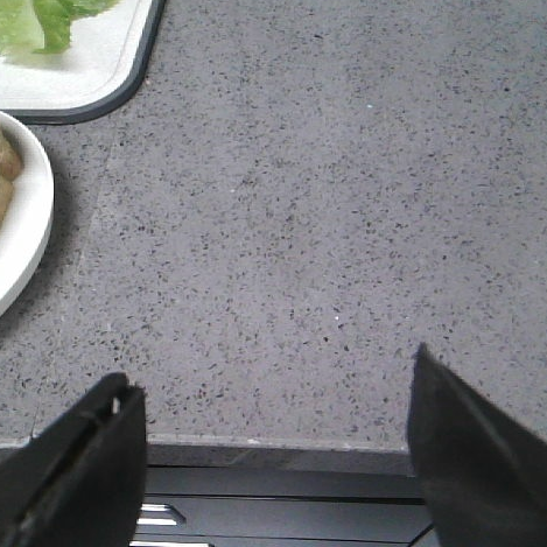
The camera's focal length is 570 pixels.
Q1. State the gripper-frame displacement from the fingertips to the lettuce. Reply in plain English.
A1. That's 15.6cm left, 8.1cm up and 30.3cm forward.

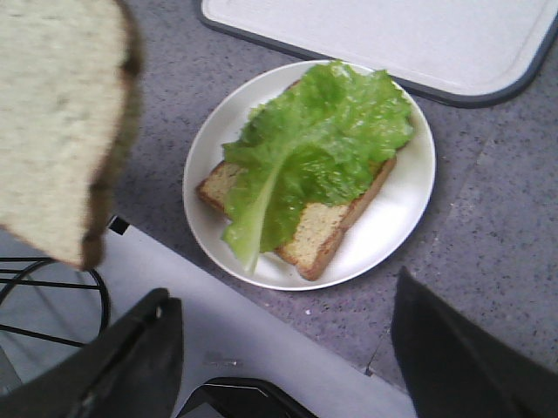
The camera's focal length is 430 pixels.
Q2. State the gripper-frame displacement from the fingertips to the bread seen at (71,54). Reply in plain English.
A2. That's 9.7cm left, 6.3cm up and 10.8cm forward.

